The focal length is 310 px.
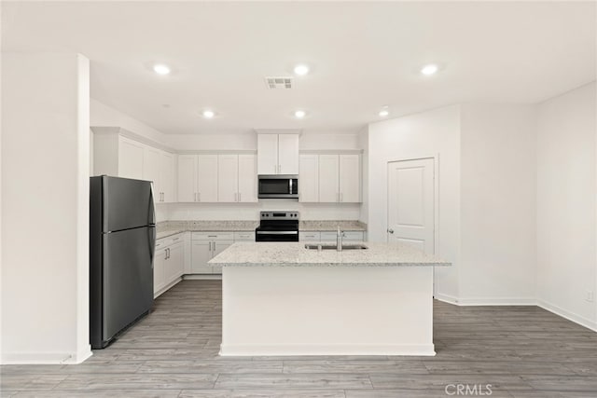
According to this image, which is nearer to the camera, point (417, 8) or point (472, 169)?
point (417, 8)

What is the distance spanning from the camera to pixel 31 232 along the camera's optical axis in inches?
98.6

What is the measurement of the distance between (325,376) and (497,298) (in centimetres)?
282

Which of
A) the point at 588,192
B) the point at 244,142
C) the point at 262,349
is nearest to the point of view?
the point at 262,349

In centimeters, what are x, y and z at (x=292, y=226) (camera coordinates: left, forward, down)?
(11, 545, 48)

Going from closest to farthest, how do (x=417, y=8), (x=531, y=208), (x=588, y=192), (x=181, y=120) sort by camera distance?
(x=417, y=8), (x=588, y=192), (x=531, y=208), (x=181, y=120)

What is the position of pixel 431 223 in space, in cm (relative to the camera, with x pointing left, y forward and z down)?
(-181, 417, 33)

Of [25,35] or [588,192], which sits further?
[588,192]

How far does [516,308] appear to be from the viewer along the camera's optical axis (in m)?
3.79

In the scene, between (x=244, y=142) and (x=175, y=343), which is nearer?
(x=175, y=343)

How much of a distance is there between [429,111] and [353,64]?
6.33 ft

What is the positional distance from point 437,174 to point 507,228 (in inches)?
43.2

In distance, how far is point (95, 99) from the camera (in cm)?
371

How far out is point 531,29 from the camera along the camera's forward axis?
2154mm

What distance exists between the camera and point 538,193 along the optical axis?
3891mm

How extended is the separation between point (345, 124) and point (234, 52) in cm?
274

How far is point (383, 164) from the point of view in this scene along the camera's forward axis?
15.4ft

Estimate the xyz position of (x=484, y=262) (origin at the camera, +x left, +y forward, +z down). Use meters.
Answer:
(-2.38, 3.91, 0.81)

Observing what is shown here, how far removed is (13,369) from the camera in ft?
7.96

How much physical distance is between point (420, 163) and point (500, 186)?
1.01 meters

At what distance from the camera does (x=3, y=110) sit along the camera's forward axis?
2496mm

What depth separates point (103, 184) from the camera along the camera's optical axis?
9.00 feet

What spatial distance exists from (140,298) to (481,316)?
12.7 ft
